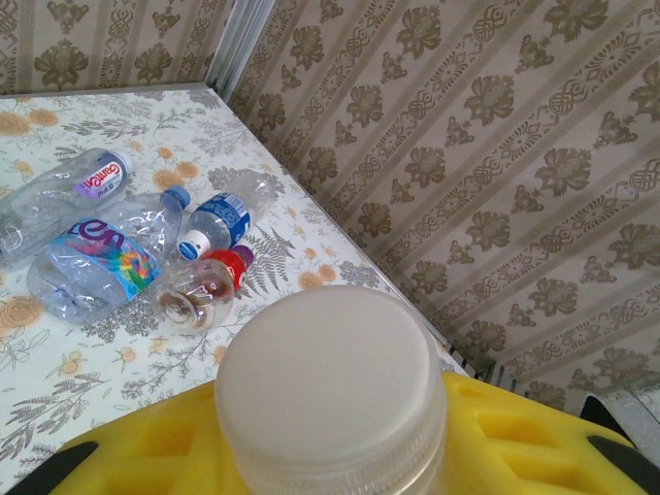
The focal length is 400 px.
Estimate depth: the point at (373,68). Answer in cm. Just the number.
Answer:
62.0
Estimate depth: the white cap located at (330,376). Answer in cm. Just the number.
Answer:
6.6
Estimate depth: the point at (57,89). Answer in cm. Just the number.
Answer:
54.9
Estimate depth: the point at (328,271). Answer in cm. Just the number.
Answer:
60.3
Estimate depth: the point at (460,187). Answer in cm. Just the number.
Answer:
62.0
Estimate depth: the point at (644,371). Answer in cm. Just the number.
Answer:
58.3
